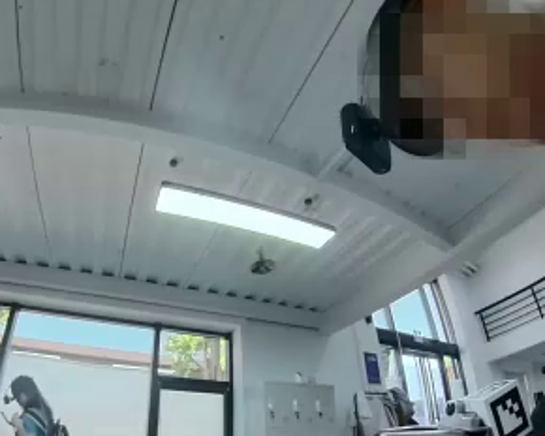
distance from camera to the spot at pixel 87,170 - 172 centimeters.
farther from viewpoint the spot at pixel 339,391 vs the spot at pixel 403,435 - The spot at pixel 339,391.
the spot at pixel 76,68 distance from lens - 128 centimeters.
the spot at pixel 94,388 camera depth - 212 centimeters.
